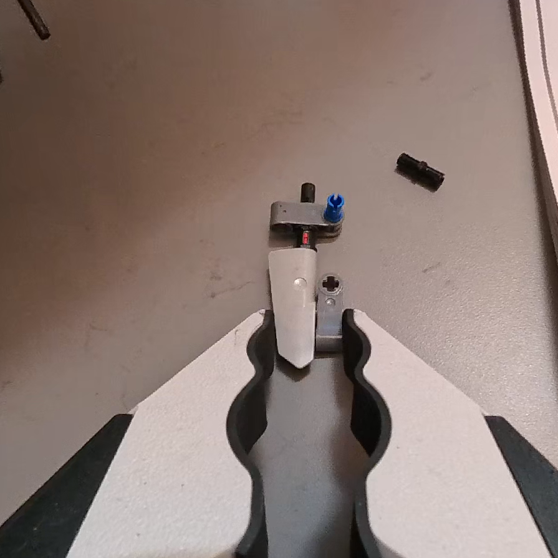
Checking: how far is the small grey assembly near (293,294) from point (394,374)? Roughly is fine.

2 in

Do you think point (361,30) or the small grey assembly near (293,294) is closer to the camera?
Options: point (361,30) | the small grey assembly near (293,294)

the small grey assembly near (293,294)

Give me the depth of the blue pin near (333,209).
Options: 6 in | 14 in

6 in

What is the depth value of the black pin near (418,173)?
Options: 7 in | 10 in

7 in

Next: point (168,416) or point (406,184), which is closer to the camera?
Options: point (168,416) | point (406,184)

point (168,416)

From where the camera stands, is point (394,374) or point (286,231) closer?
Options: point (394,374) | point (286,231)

point (394,374)

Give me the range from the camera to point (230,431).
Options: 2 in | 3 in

3 in

